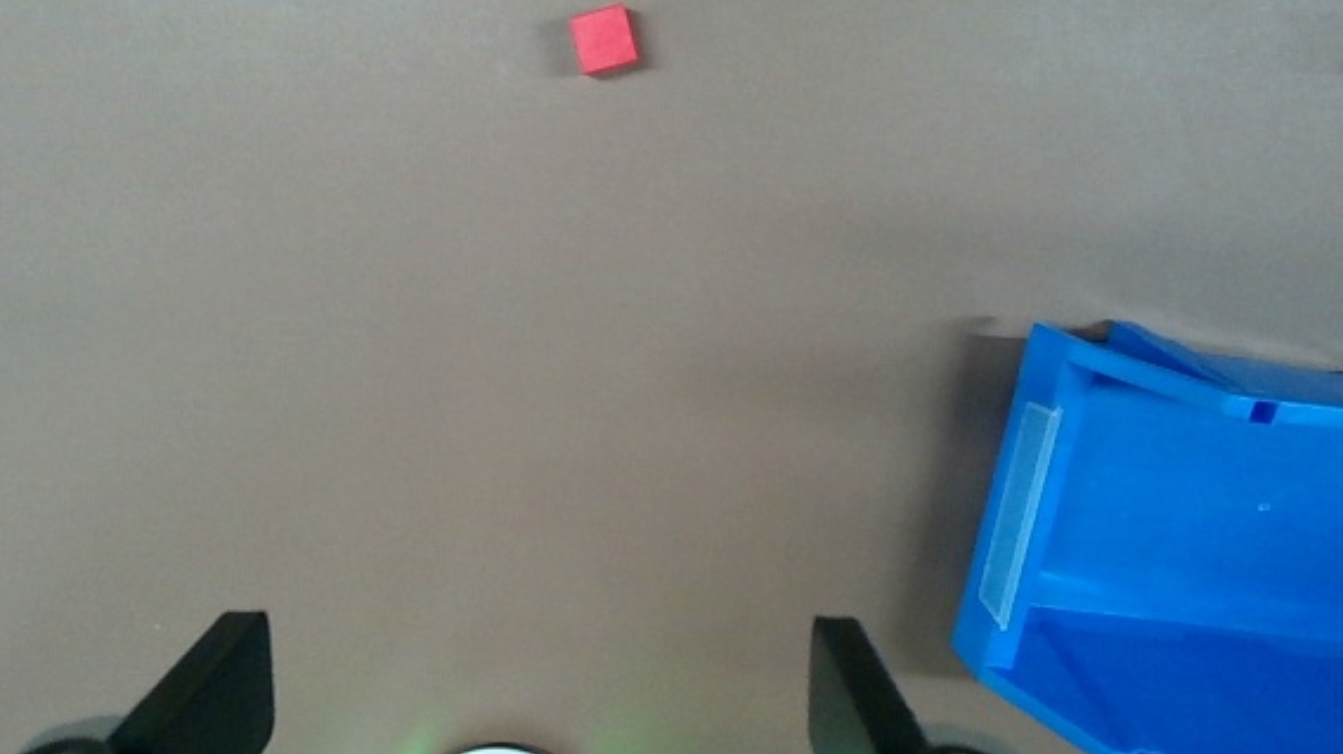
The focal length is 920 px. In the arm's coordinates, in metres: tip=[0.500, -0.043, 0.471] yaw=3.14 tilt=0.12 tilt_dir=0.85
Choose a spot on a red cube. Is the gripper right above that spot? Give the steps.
Red cube: pixel (601, 34)
Where the gripper would land: (637, 309)
Offset right in the image: about -0.017 m
Offset up in the image: about 0.164 m
Image right, in the arm's axes = (cos(yaw), sin(yaw)) = (cos(3.14), sin(3.14)) = (-1.000, 0.002)
Image up, in the arm's axes = (-sin(yaw), cos(yaw)) = (-0.002, -1.000)
Move = offset right * image right + offset up * image up = -0.017 * (-1.000, 0.002) + 0.164 * (-0.002, -1.000) = (0.017, -0.164) m
Target = tip + move = (0.500, -0.043) + (0.017, -0.164) = (0.517, -0.207) m
Distance to move = sqrt(0.017^2 + (-0.164)^2) = 0.165 m
Lined up (within 0.02 m)? 0.165 >= 0.02, so no
